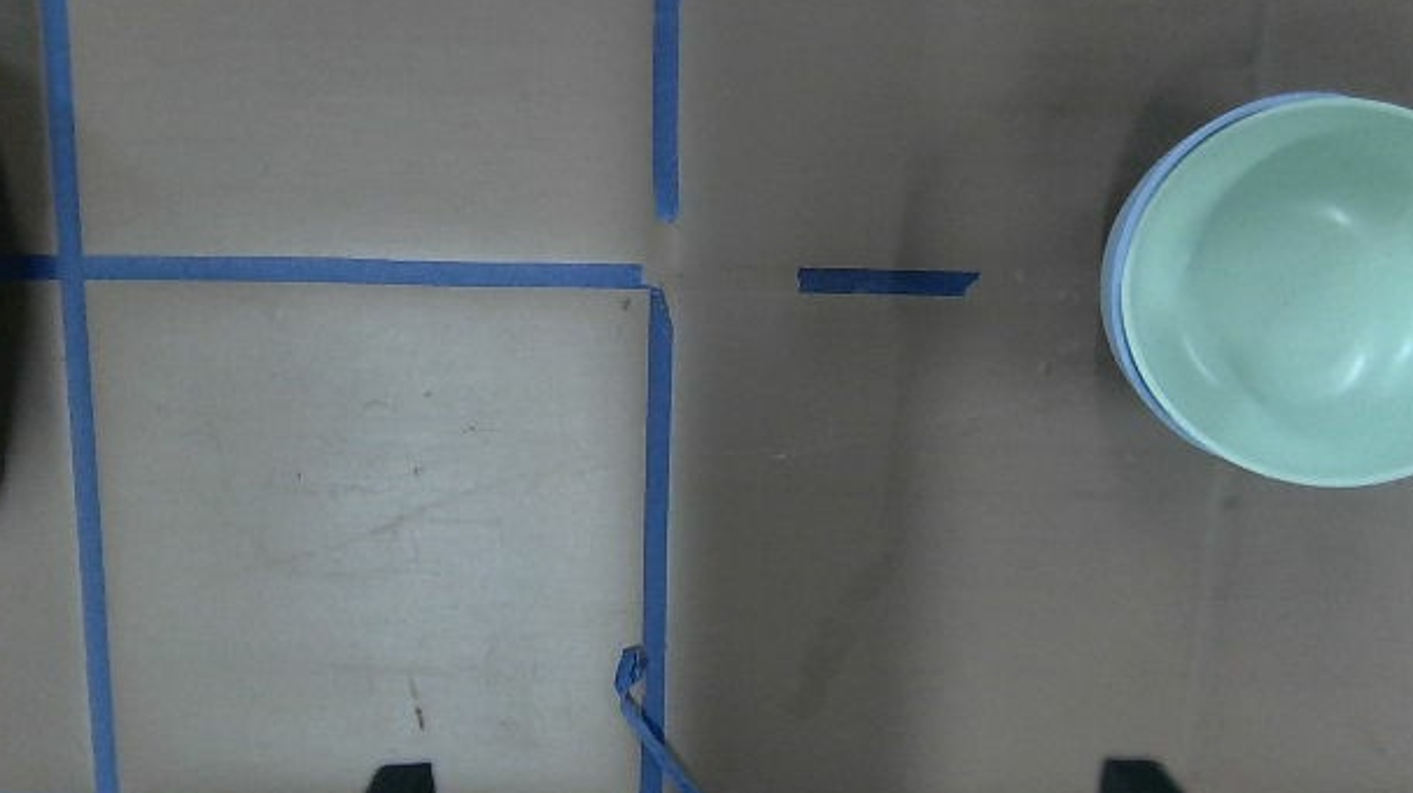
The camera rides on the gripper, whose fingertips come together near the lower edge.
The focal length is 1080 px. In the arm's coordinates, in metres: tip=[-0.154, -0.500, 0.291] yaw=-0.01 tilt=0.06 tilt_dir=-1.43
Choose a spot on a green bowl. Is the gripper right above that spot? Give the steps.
Green bowl: pixel (1302, 311)
Spot straight below the gripper: (713, 408)
Offset right in the image ~ 0.240 m
Offset up in the image ~ 0.039 m
Image right, in the arm's axes = (cos(yaw), sin(yaw)) = (cos(-0.01), sin(-0.01)) = (1.000, -0.010)
Image up, in the arm's axes = (-sin(yaw), cos(yaw)) = (0.010, 1.000)
Move = offset right * image right + offset up * image up = 0.240 * (1.000, -0.010) + 0.039 * (0.010, 1.000) = (0.240, 0.037) m
New position = tip + move = (-0.154, -0.500) + (0.240, 0.037) = (0.086, -0.463) m
Length of the move = sqrt(0.240**2 + 0.037**2) = 0.243 m
Lined up (within 0.02 m)? 0.243 >= 0.02, so no
